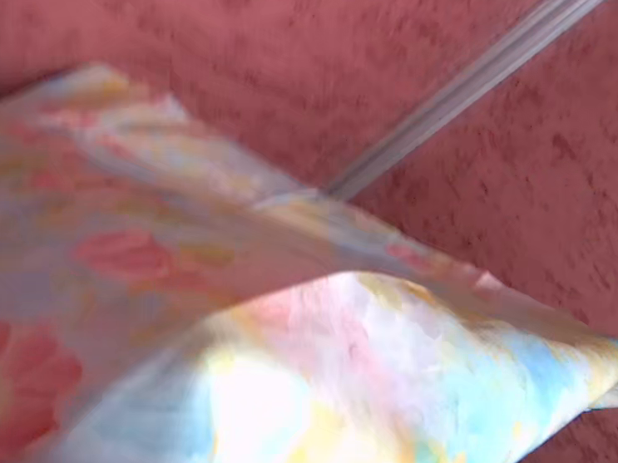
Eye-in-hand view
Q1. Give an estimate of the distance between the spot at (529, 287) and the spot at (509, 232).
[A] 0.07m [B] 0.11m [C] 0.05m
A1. A

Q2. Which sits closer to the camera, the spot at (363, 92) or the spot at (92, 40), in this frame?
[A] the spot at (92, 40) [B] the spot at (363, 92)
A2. A

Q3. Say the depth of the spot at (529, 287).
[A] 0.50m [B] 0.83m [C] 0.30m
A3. B

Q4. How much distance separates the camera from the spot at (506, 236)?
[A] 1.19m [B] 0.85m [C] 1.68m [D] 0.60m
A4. B

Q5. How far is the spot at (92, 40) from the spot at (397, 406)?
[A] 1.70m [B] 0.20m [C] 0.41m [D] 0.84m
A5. C

